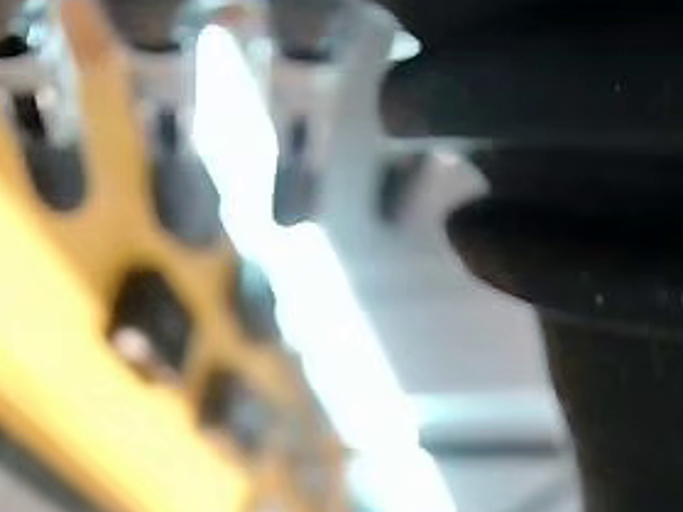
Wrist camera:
Between the surface at <94, 270> and the surface at <211, 400>, which is at greater depth? Answer: surface at <211, 400>
Tell me the distance from the viewpoint to the surface at <630, 471>. I need it in m. Answer: 0.073
Estimate the true distance between the surface at <77, 251> and the surface at <57, 339>. I need it in m. Answer: 0.096
